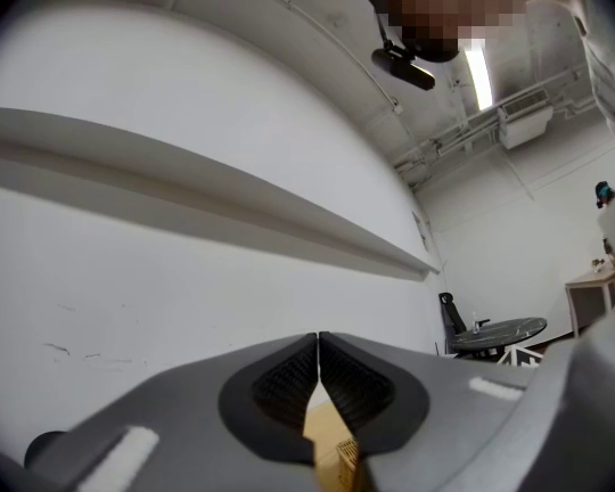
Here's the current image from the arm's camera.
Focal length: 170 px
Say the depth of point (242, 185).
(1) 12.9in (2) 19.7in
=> 2
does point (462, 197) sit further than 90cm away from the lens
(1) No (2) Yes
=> 2
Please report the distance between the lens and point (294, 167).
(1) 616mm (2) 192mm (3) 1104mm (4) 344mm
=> 1
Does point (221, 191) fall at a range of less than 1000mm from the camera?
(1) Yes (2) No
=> 1
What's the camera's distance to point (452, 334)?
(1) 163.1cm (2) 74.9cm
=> 1
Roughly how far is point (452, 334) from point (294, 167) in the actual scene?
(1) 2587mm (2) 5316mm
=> 1
